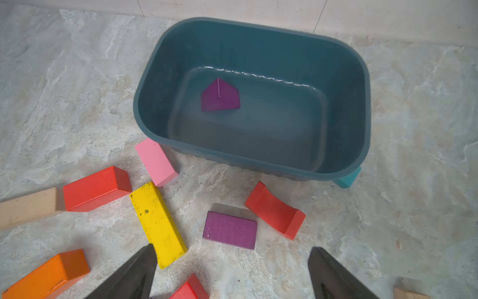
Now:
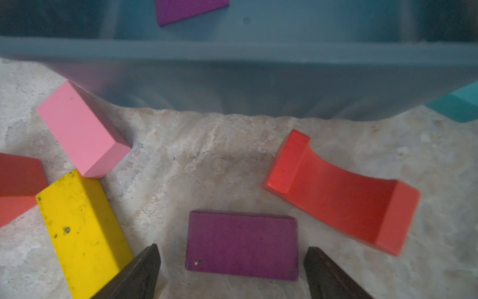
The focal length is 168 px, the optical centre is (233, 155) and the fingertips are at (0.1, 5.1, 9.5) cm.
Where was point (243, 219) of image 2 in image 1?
[232, 218]
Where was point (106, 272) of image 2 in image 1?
[167, 231]
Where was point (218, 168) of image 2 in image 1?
[223, 192]
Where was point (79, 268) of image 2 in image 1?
[153, 229]
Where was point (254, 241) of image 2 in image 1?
[236, 229]
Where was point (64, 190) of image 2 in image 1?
[144, 191]
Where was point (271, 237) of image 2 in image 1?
[244, 228]
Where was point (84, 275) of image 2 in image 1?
[156, 233]
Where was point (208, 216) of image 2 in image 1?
[216, 214]
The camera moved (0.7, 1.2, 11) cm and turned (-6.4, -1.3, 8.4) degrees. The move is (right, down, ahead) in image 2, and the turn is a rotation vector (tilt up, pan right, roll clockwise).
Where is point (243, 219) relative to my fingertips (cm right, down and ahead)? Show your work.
Match in image 1: (232, 218)
Lens distortion: small, but non-square pixels can throw off triangulation
Depth by eye ~ 9.2 cm
Right of the camera ~ 0.6 cm
Down from the camera ~ 3.3 cm
Offset = (right, down, depth) - fingertips = (0.6, 3.3, 9.2) - (0.1, 5.1, 9.5) = (0.5, -1.8, -0.3) cm
Between the fingers? maybe
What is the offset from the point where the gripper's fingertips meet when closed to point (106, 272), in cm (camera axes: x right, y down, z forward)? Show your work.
Match in image 1: (167, 231)
Lens distortion: small
With the camera's turn undone = (167, 231) rotated by (6.4, 1.3, -8.4) degrees = (184, 217)
Shift in x = 184 - 106 = 78 px
Pixels from centre = 184 - 233 = -49 px
Depth = (focal length * move right - pixels from centre * move ahead) / shift = (168 * 0.7 - (-49) * 11) / 78 = (117.6 - (-539)) / 78 = 656.6 / 78 = 8.4 cm
Right of the camera ~ -6.4 cm
Down from the camera ~ 5.4 cm
Offset = (right, down, depth) - fingertips = (-6.4, 5.4, 8.4) - (0.1, 5.1, 9.5) = (-6.5, 0.3, -1.1) cm
Between the fingers? no
